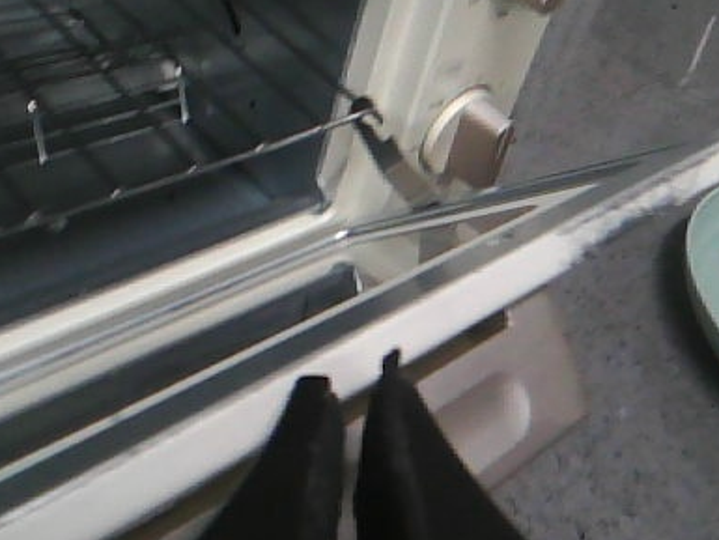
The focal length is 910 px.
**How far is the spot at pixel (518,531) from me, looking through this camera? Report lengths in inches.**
Approximately 3.1 in.

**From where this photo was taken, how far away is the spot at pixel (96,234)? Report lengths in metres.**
The camera is 0.338 m from the spot at pixel (96,234).

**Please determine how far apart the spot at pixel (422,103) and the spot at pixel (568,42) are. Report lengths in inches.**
approx 11.0 in

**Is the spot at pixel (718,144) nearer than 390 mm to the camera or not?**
yes

